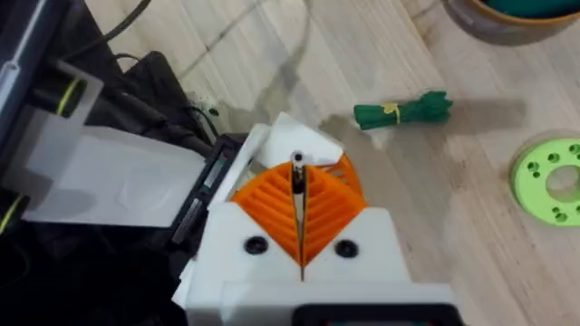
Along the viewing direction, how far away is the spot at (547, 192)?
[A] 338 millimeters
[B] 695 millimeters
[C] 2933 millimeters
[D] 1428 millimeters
A
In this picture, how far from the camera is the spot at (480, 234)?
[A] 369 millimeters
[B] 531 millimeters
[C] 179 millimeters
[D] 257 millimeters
A
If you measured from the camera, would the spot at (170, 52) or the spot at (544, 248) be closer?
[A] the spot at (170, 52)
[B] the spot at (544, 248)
B
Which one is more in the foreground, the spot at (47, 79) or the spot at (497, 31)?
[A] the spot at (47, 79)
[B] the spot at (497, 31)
A
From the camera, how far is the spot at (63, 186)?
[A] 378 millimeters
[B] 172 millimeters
B
